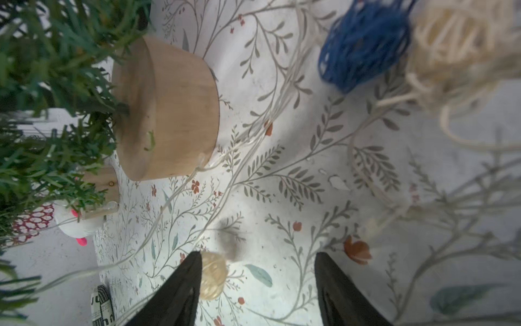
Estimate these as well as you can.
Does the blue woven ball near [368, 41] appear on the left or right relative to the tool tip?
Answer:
right
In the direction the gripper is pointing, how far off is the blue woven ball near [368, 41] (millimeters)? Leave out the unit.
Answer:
23
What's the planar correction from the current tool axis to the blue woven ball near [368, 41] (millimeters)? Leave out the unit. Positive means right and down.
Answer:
44, -95
